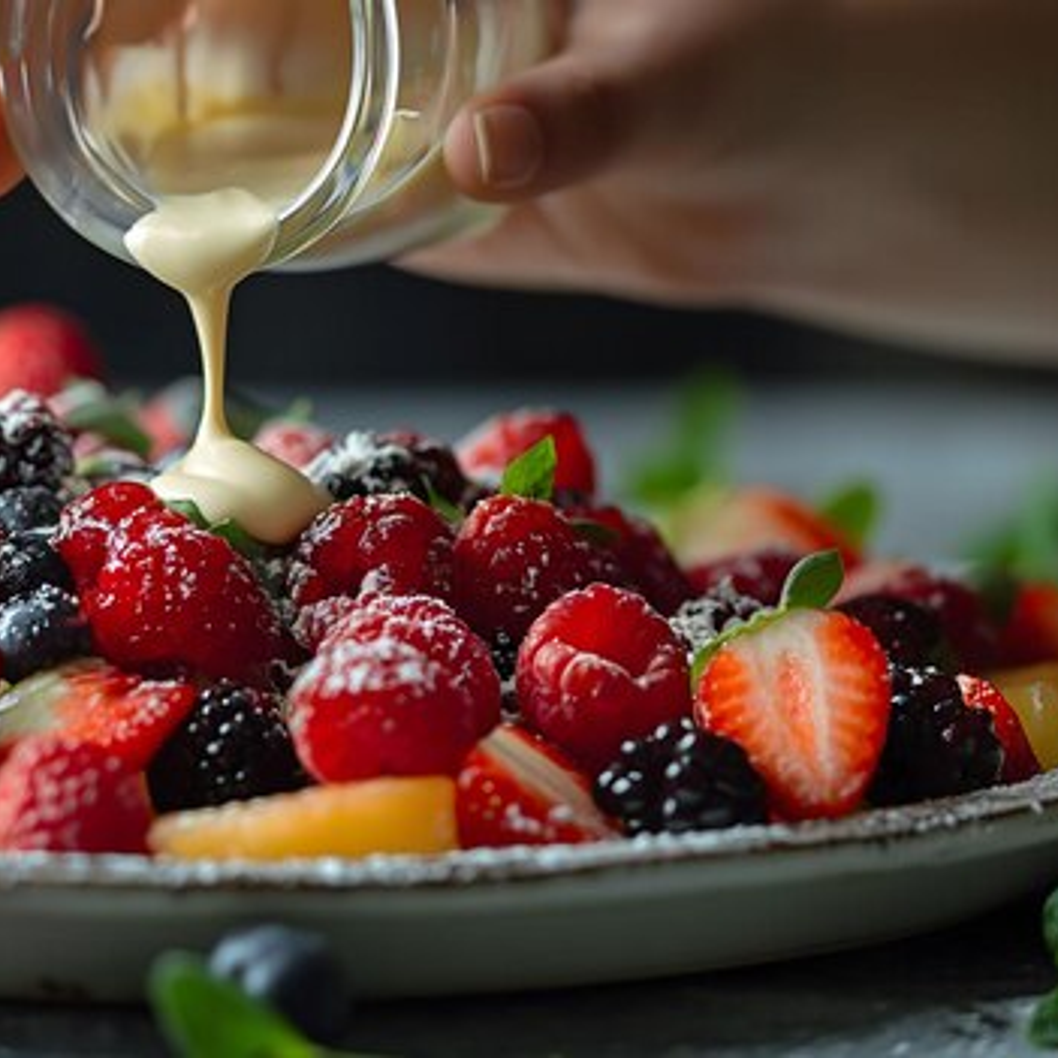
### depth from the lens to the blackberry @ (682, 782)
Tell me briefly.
Estimated at 47.4 centimeters.

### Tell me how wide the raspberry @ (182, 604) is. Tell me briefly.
The raspberry @ (182, 604): about 2.4 centimeters.

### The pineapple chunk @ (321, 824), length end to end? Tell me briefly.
Estimated 3.4 centimeters.

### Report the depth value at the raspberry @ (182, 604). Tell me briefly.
The camera is 50.3 centimeters from the raspberry @ (182, 604).

